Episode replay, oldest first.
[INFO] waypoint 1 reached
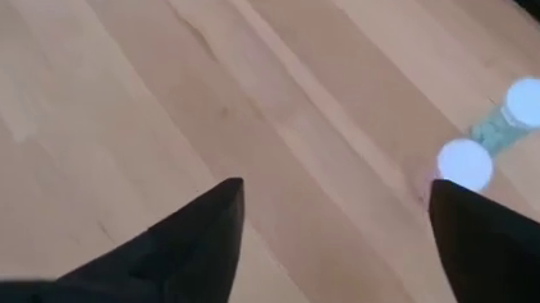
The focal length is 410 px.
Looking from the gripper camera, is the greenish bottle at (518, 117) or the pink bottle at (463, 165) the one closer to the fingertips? pink bottle
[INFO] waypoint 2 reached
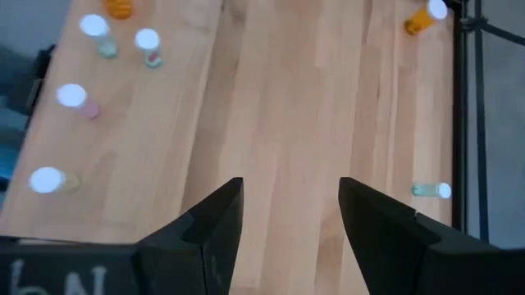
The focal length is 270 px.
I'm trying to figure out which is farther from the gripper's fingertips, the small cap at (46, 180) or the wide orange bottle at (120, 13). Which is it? wide orange bottle
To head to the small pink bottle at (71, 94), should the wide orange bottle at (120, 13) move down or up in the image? down
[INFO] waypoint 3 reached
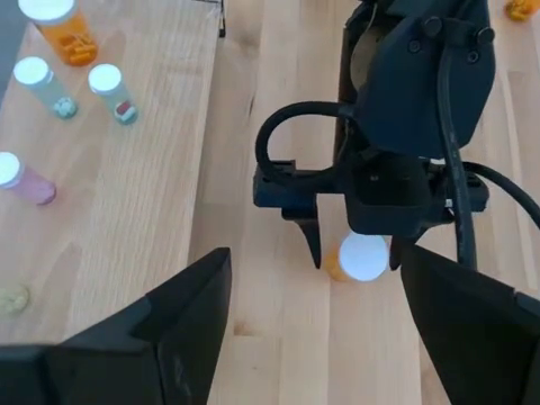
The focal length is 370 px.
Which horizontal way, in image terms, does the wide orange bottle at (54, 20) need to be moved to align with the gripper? right
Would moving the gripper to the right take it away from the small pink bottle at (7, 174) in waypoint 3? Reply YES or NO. YES
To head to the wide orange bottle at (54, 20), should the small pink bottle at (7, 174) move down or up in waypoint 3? up
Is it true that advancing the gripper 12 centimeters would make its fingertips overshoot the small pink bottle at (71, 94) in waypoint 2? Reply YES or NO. NO
